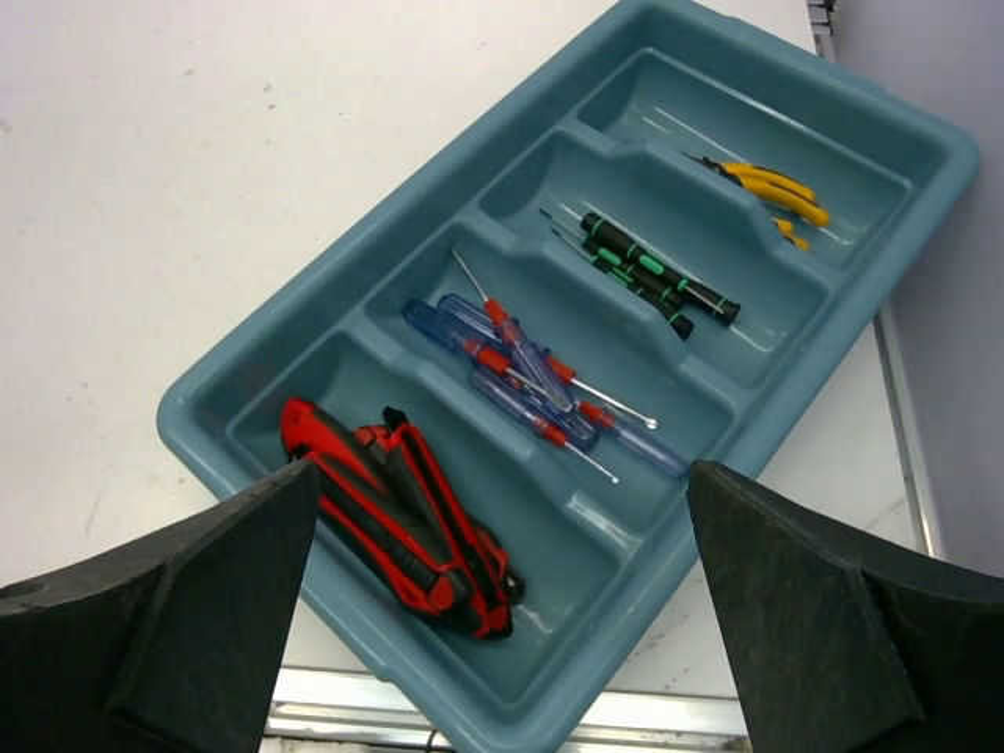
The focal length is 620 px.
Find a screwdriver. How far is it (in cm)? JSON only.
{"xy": [482, 380], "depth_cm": 43.3}
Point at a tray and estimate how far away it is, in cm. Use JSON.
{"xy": [664, 79], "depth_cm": 52.4}
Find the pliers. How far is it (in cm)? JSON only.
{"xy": [772, 187], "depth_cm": 48.3}
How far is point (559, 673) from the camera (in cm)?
30.1
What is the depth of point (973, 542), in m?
0.399
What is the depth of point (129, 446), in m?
0.454
